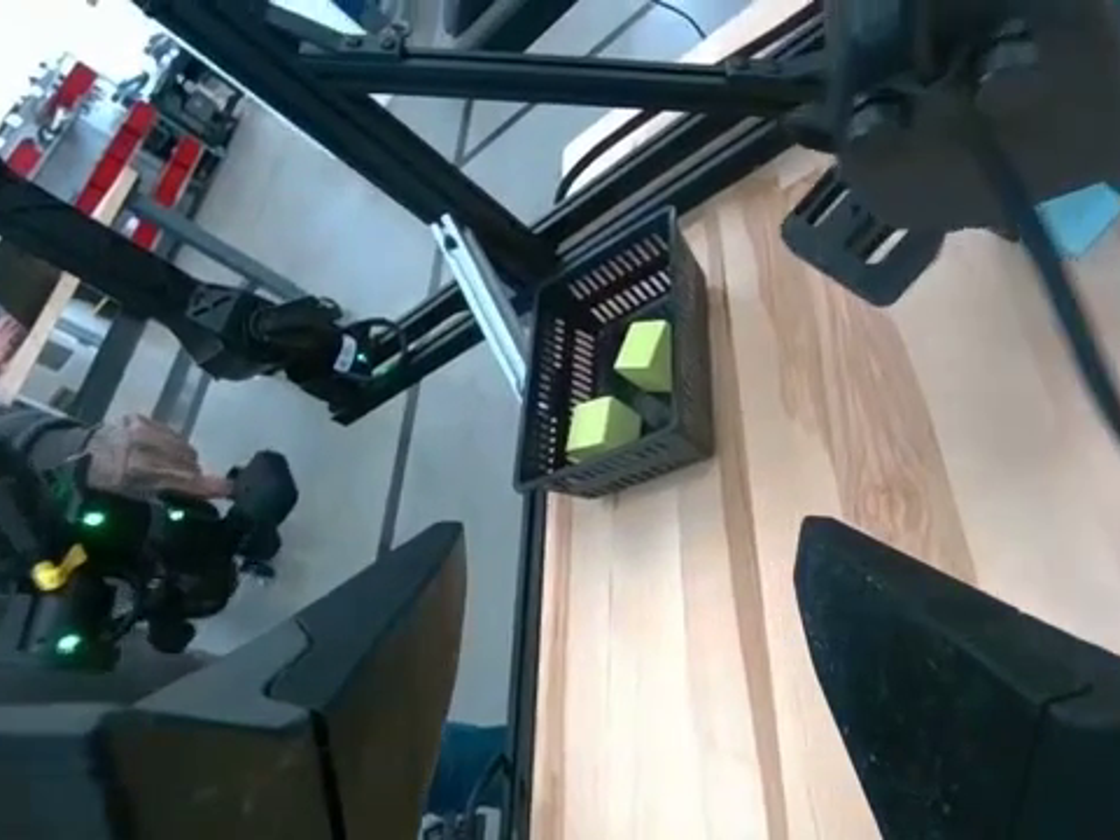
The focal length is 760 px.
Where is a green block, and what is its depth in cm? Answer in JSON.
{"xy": [642, 360], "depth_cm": 42.4}
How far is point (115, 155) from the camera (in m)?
4.313
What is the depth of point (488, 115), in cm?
299.0
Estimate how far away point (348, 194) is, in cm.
361.5
